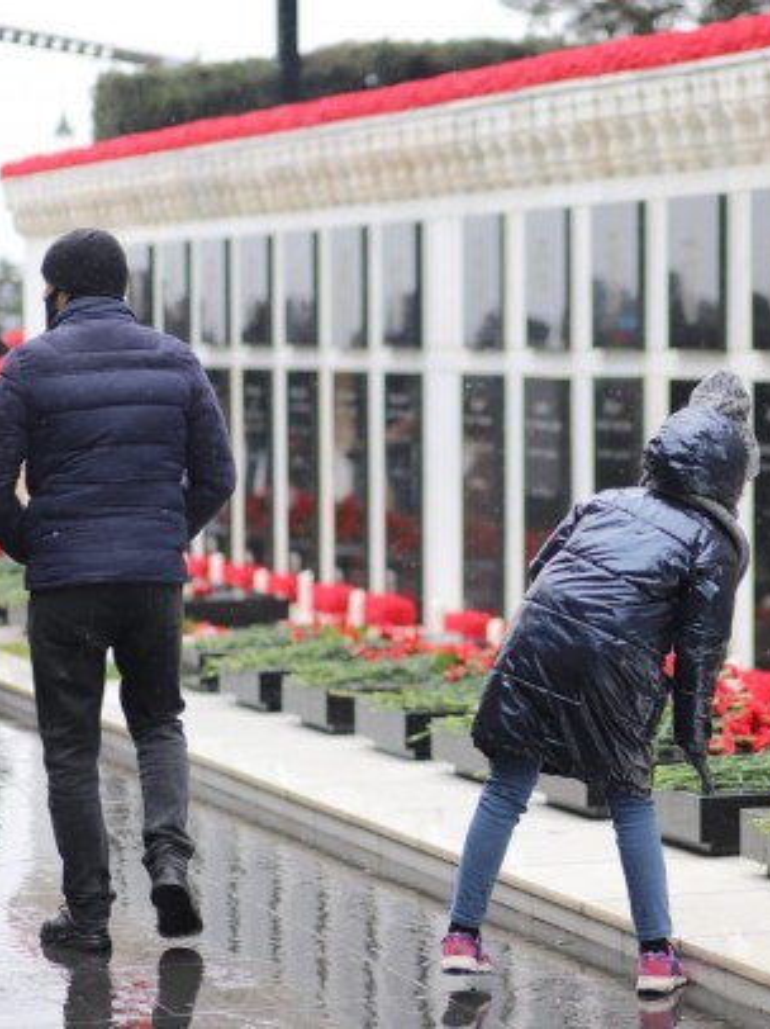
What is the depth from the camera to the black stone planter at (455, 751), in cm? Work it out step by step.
Opposite edges: (429, 730), (489, 769)
Physical size across the view ≈ 28.9 cm
Size in the image = √((489 − 429)² + (769 − 730)²) = 72 px
Focal length ≈ 3210 px
Depth = focal length × physical size ÷ size in the image = 3210 × 28.9 ÷ 72 = 1288.5 cm
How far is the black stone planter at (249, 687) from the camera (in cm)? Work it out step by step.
Opposite edges: (222, 689), (282, 689)
Physical size across the view ≈ 29.0 cm
Size in the image = 282 − 222 = 60 px
Depth = focal length × physical size ÷ size in the image = 3210 × 29.0 ÷ 60 = 1551.5 cm
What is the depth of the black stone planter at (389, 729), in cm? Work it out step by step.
Opposite edges: (355, 718), (430, 737)
Physical size across the view ≈ 32.7 cm
Size in the image = √((430 − 355)² + (737 − 718)²) = 77 px
Depth = focal length × physical size ÷ size in the image = 3210 × 32.7 ÷ 77 = 1363.2 cm
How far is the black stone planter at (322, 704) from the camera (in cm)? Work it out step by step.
Opposite edges: (281, 693), (354, 720)
Physical size across the view ≈ 34.8 cm
Size in the image = √((354 − 281)² + (720 − 693)²) = 78 px
Depth = focal length × physical size ÷ size in the image = 3210 × 34.8 ÷ 78 = 1432.2 cm
